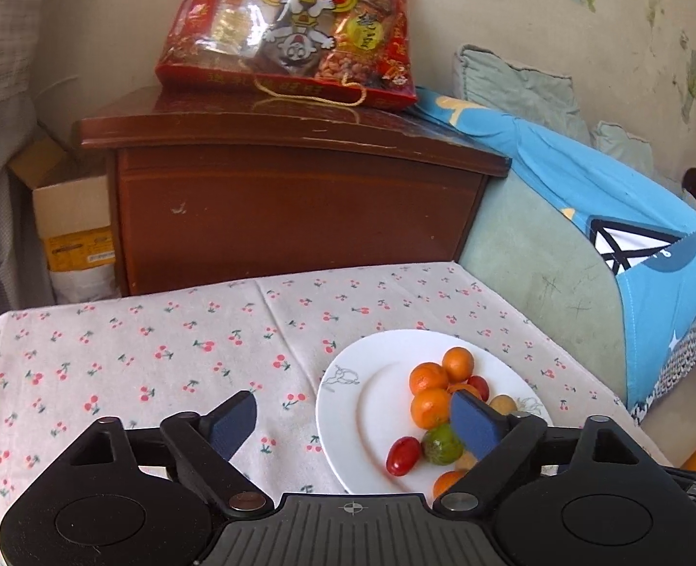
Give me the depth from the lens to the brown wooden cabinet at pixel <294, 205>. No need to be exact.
367 mm

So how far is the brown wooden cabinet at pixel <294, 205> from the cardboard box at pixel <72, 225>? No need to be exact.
306 mm

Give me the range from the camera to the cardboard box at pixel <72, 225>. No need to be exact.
371 mm

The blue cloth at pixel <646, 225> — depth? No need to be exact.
269 mm

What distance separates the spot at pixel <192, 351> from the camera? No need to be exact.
272 mm

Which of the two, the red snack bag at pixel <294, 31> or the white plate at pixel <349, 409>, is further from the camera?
The red snack bag

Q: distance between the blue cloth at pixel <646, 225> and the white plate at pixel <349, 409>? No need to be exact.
335 mm

